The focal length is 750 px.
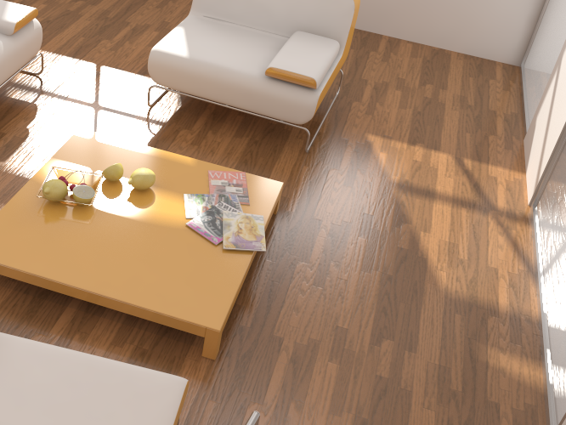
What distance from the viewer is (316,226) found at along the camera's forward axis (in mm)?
3437

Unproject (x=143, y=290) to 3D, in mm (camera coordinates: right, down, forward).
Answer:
(-503, 280, 2685)

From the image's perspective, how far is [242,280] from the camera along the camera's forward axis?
2.85 meters

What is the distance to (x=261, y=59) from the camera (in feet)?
12.9

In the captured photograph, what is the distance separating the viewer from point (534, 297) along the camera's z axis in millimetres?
3297

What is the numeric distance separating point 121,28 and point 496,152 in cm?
245

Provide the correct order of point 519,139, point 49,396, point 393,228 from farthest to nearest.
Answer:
point 519,139
point 393,228
point 49,396

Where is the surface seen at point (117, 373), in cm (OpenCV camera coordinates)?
(-47, 46, 211)

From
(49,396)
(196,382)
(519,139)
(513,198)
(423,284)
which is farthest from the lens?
(519,139)

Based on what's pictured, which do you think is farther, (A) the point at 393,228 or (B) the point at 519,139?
(B) the point at 519,139

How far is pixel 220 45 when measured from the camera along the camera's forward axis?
3987 millimetres

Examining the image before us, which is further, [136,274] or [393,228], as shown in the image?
[393,228]

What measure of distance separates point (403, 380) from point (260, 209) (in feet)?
3.03

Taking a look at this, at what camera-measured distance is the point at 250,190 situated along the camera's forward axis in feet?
10.8

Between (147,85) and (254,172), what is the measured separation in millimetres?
988

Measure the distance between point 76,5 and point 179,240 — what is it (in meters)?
2.73

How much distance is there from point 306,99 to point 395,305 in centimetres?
119

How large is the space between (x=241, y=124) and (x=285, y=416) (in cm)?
193

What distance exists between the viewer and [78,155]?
330cm

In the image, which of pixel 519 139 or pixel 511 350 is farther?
pixel 519 139

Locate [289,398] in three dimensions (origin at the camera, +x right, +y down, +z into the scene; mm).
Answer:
(21, 639, 2609)

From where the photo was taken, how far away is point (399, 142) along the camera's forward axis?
4.20m

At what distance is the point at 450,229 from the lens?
11.8 feet
